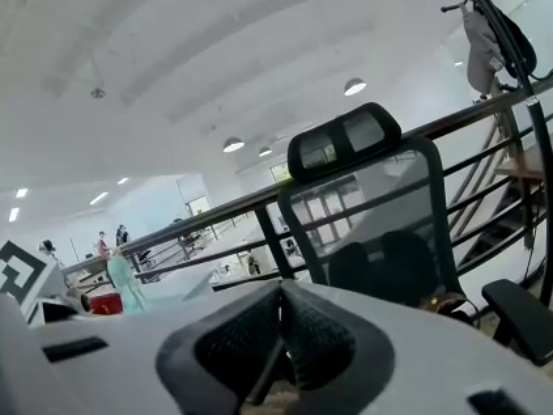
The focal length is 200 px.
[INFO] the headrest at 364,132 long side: 0.341 metres
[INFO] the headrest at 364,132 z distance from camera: 0.558 metres
